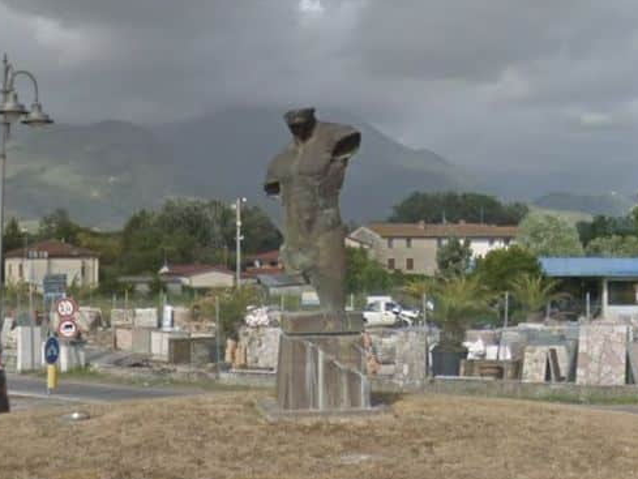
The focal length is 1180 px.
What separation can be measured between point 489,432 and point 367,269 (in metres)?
65.4

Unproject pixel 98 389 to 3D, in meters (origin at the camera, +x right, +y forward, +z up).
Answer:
(-5.49, 29.68, -3.74)

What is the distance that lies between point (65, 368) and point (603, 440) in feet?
85.7

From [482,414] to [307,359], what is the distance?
6.24 feet

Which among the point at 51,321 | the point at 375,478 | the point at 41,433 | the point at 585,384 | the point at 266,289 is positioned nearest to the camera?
the point at 375,478

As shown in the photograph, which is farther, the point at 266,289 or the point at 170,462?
the point at 266,289

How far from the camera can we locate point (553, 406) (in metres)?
14.0

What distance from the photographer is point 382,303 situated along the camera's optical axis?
5732cm

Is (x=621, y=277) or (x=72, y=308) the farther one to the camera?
(x=621, y=277)

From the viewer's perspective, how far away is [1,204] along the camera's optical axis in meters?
29.8

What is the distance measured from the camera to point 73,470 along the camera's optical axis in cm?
975

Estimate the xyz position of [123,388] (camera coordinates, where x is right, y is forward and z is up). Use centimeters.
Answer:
(-493, 2999, -375)

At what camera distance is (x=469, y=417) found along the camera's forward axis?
11.9 meters

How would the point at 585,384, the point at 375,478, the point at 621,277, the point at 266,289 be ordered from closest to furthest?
the point at 375,478
the point at 585,384
the point at 266,289
the point at 621,277

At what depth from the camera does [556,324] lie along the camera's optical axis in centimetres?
3966

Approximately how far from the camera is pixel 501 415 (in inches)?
479

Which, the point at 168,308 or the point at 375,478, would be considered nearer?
the point at 375,478

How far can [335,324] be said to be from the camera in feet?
40.0

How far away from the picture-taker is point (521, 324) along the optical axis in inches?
1623

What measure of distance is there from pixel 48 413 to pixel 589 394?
49.4 feet

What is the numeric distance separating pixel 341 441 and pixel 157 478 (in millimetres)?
1908

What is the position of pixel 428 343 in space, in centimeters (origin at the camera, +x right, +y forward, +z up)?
(268, 2879, -255)

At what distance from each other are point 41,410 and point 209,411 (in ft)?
8.76
